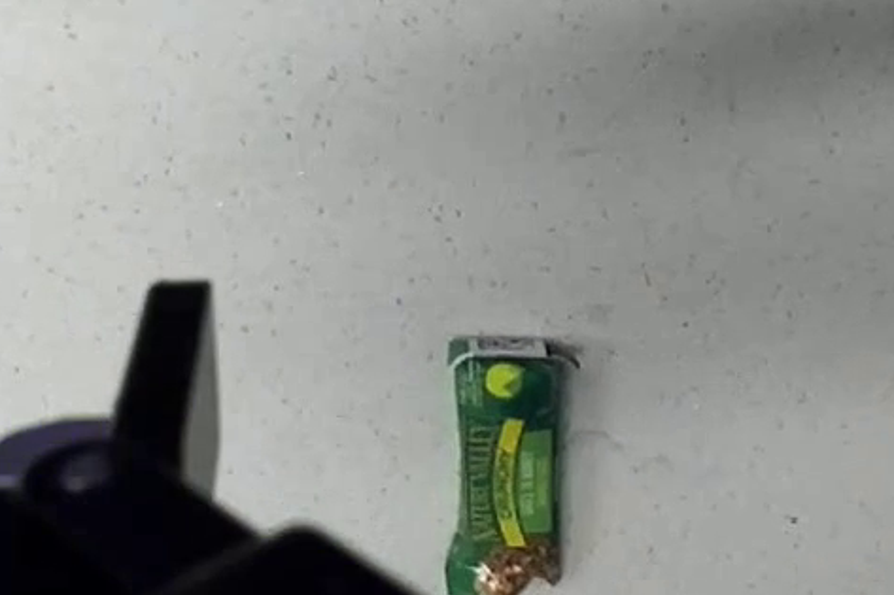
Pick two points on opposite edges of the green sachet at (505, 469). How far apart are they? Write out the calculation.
Real span ≈ 4.0 cm
Opposite edges: (461, 469), (557, 470)
Span in the image = √((557 - 461)² + (470 - 469)²) = 96 px
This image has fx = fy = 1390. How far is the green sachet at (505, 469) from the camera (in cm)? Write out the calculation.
Distance = focal length × real span / span in the image = 1390 × 4.0 / 96 = 57.9 cm
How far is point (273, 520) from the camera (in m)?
0.608
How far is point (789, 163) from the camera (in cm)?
52.6
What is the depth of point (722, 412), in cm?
57.2
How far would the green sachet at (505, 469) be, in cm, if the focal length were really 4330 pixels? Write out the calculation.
Distance = focal length × real span / span in the image = 4330 × 4.0 / 96 = 180.4 cm
